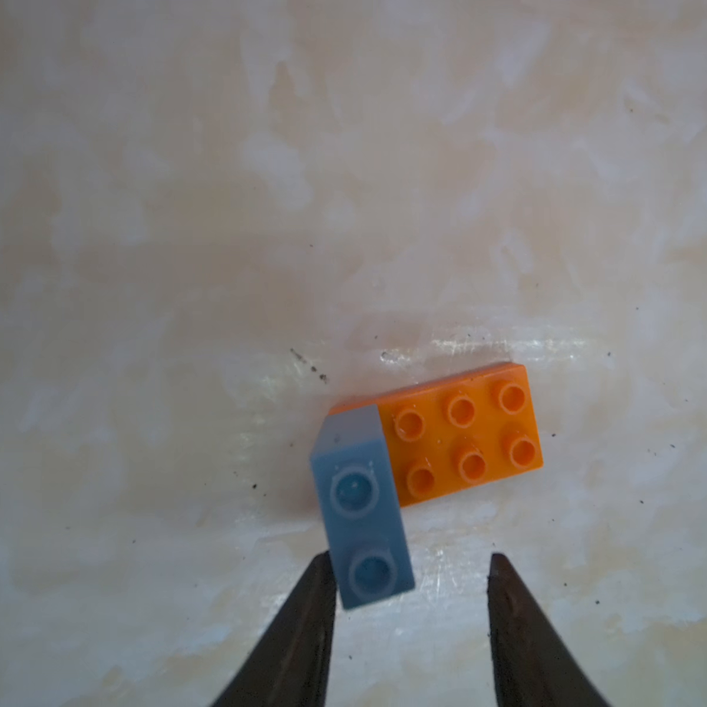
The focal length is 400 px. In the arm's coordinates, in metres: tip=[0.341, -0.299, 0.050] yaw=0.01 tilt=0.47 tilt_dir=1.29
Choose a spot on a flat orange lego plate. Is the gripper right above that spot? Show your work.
Flat orange lego plate: at (465, 436)
Going straight down, the gripper lands at: (411, 569)
Offset right in the image ≈ 0.021 m
Offset up in the image ≈ 0.024 m
Image right, in the arm's axes = (cos(yaw), sin(yaw)) = (cos(0.01), sin(0.01)) = (1.000, 0.010)
Image up, in the arm's axes = (-sin(yaw), cos(yaw)) = (-0.010, 1.000)
Move = offset right × image right + offset up × image up = 0.021 × (1.000, 0.010) + 0.024 × (-0.010, 1.000) = (0.021, 0.024) m
Target = tip + move = (0.341, -0.299) + (0.021, 0.024) = (0.362, -0.275) m
Length of the move = √(0.021² + 0.024²) = 0.032 m
Lined up (within 0.02 m)? 0.032 ≥ 0.02, so no
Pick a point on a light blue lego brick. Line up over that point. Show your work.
Light blue lego brick: at (361, 508)
Going straight down, the gripper lands at: (411, 569)
Offset right in the image ≈ -0.012 m
Offset up in the image ≈ 0.021 m
Image right, in the arm's axes = (cos(yaw), sin(yaw)) = (cos(0.01), sin(0.01)) = (1.000, 0.010)
Image up, in the arm's axes = (-sin(yaw), cos(yaw)) = (-0.010, 1.000)
Move = offset right × image right + offset up × image up = -0.012 × (1.000, 0.010) + 0.021 × (-0.010, 1.000) = (-0.012, 0.021) m
Target = tip + move = (0.341, -0.299) + (-0.012, 0.021) = (0.329, -0.278) m
Length of the move = √((-0.012)² + 0.021²) = 0.024 m
Lined up already (within 0.02 m)? 0.024 ≥ 0.02, so no
